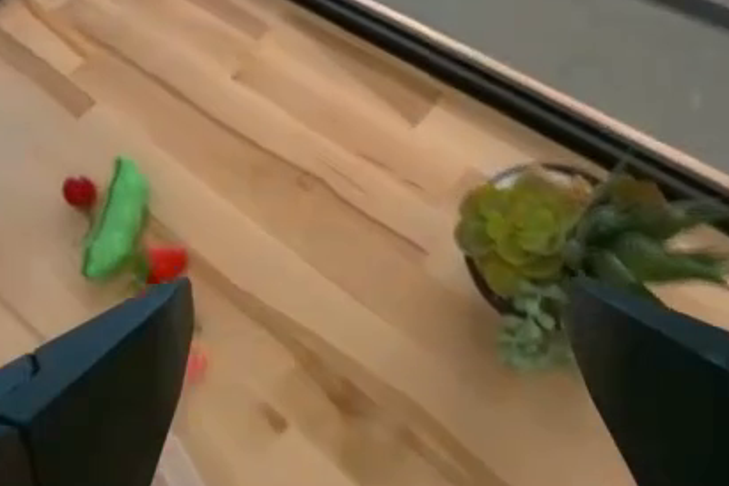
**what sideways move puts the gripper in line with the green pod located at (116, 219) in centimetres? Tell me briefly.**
It comes to 17.6cm left.

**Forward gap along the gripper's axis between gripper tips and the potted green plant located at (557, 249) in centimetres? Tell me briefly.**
It's 18.7cm.

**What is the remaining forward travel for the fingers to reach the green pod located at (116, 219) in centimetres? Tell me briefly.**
Approx. 29.5cm.

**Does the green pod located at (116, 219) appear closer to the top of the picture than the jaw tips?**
Yes.

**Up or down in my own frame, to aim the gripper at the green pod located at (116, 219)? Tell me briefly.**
Move down.

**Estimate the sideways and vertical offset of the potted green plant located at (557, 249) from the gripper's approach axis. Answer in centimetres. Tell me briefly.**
The gripper should go 10.5cm right and 7.8cm down.

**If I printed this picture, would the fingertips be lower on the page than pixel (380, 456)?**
No.

